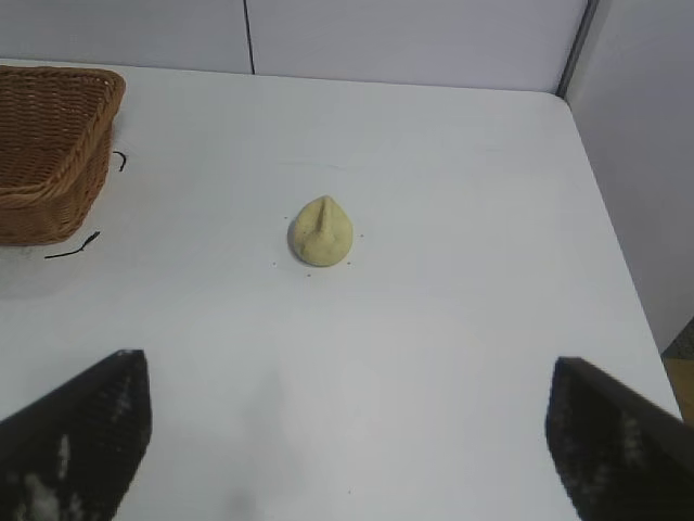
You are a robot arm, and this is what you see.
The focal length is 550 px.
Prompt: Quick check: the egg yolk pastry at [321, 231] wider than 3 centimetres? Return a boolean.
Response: True

